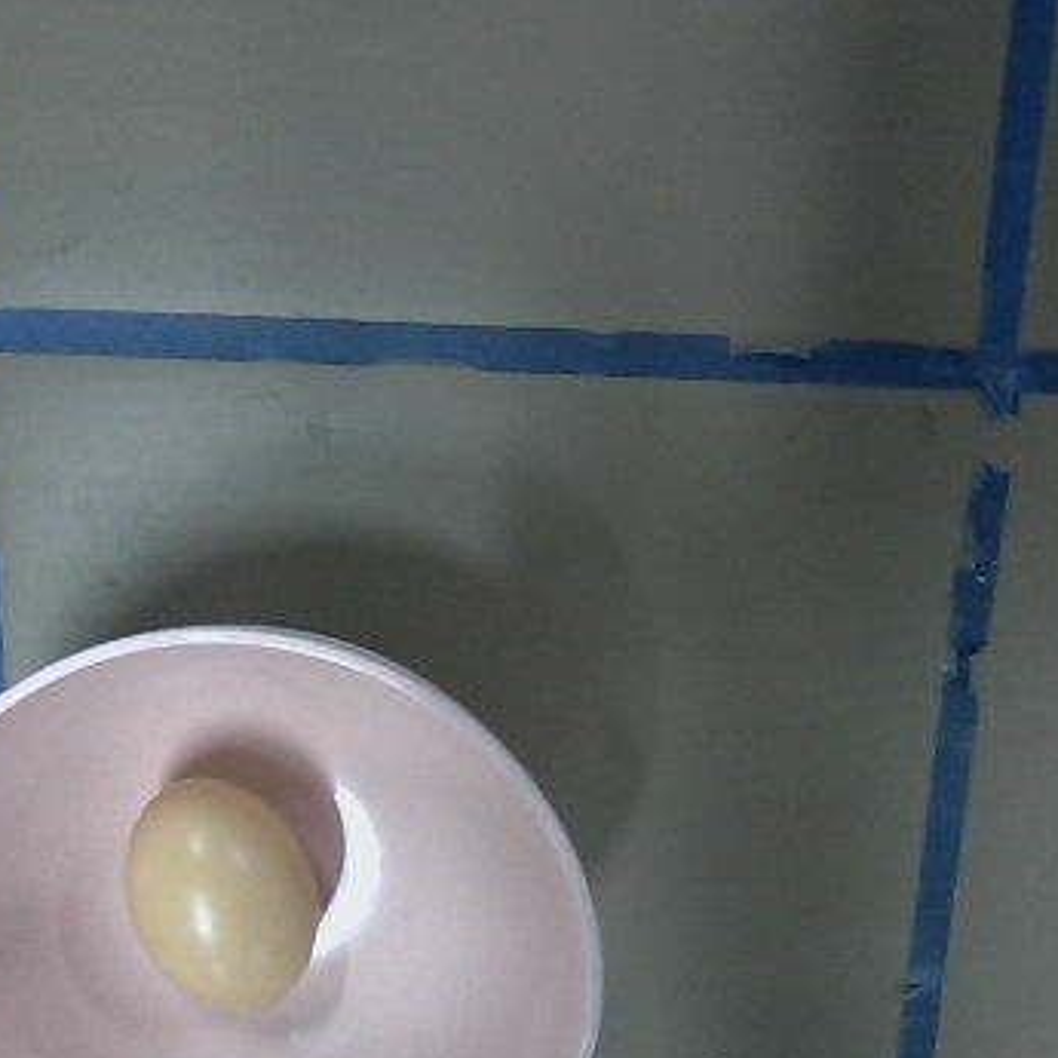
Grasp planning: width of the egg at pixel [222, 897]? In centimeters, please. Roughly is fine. about 5 centimeters
